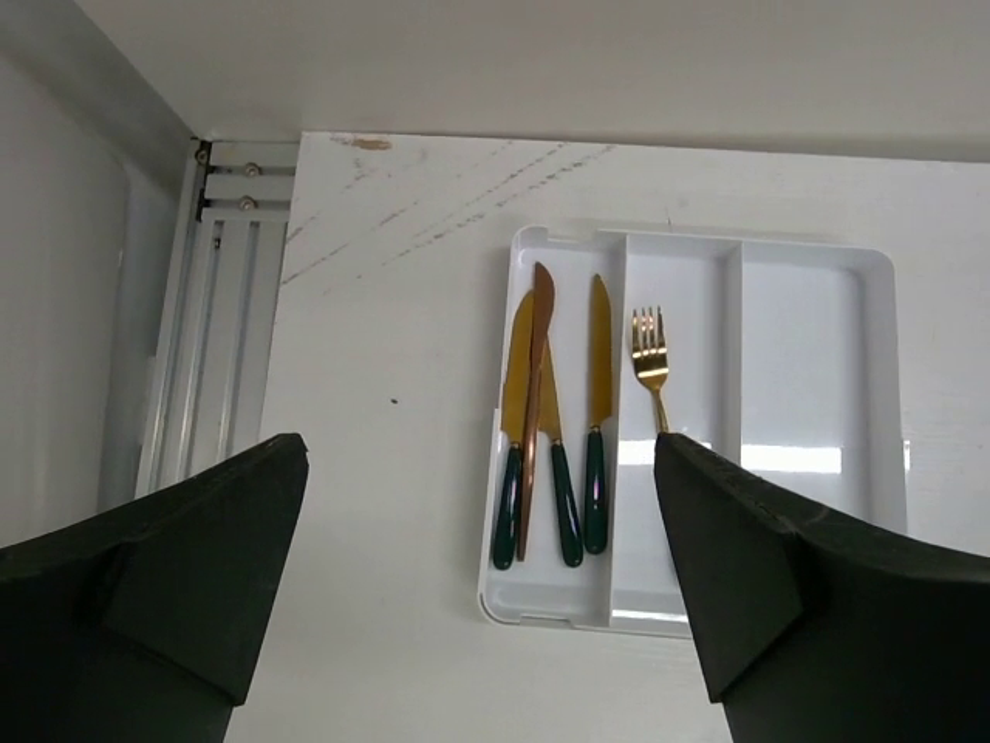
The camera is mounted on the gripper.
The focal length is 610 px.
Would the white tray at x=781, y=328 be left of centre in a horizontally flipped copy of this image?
yes
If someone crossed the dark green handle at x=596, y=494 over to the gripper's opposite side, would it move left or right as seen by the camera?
left
